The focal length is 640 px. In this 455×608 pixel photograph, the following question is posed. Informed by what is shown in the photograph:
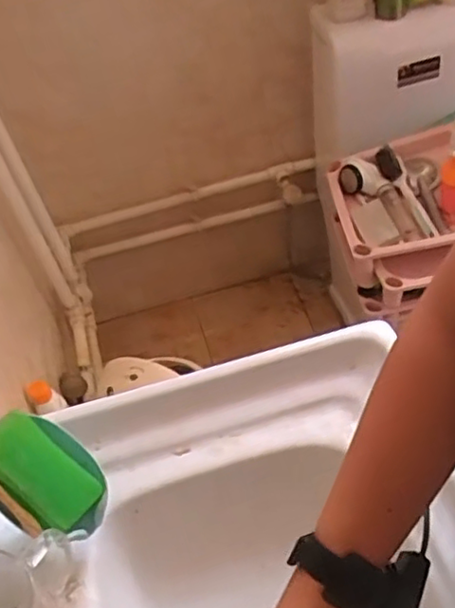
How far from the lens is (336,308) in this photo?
1873mm

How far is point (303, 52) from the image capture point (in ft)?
4.788

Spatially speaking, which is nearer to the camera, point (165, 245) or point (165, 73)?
point (165, 73)

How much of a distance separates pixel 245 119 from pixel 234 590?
1.264 m

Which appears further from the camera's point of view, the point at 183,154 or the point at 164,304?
the point at 164,304

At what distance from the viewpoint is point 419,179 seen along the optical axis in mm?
1205

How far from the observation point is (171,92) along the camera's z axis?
1.551 meters

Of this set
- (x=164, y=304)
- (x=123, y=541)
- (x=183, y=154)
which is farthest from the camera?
(x=164, y=304)

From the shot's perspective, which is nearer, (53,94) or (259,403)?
(259,403)

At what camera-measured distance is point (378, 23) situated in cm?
128.1

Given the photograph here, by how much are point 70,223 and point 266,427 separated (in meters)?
1.111

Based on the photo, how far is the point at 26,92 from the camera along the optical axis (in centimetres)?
141.9

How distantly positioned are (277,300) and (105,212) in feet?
1.772

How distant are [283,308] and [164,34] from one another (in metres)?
0.748

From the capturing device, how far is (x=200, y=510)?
0.601 metres

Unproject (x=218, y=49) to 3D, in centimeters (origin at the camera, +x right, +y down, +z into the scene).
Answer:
(-1.4, -55.5, 153.1)

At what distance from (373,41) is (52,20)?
62.6cm

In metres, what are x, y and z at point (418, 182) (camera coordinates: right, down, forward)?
(0.358, -0.222, 1.206)

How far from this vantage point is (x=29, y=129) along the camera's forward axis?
4.759ft

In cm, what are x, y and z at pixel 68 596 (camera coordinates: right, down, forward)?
(-13.8, 25.3, 53.4)

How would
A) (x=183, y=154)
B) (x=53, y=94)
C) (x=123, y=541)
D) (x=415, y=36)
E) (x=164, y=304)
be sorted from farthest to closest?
1. (x=164, y=304)
2. (x=183, y=154)
3. (x=53, y=94)
4. (x=415, y=36)
5. (x=123, y=541)

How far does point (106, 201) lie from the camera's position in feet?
5.315

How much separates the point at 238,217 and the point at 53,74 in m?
0.534
